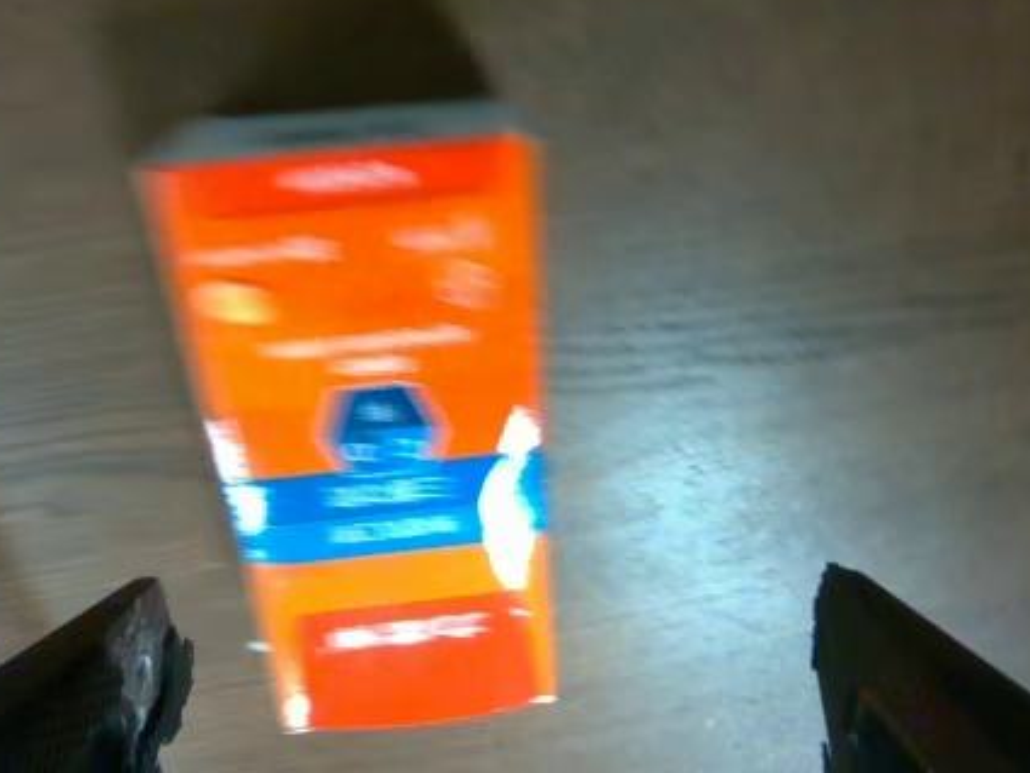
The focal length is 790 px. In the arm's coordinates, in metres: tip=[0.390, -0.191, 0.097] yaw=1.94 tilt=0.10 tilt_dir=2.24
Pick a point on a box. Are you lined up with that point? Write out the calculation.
Box: at (342, 216)
Going straight down, the gripper lands at: (433, 381)
Gap right in the picture ≈ -0.016 m
Gap up in the picture ≈ 0.034 m
Picture right, in the arm's axes = (cos(yaw), sin(yaw)) = (cos(1.94), sin(1.94)) = (-0.361, 0.933)
Picture up, in the arm's axes = (-sin(yaw), cos(yaw)) = (-0.933, -0.361)
Move = gap right × picture right + gap up × picture up = -0.016 × (-0.361, 0.933) + 0.034 × (-0.933, -0.361) = (-0.026, -0.027) m
New position = tip + move = (0.390, -0.191) + (-0.026, -0.027) = (0.364, -0.218) m
Length of the move = √((-0.026)² + (-0.027)²) = 0.037 m
Lined up (within 0.02 m)? 0.037 ≥ 0.02, so no
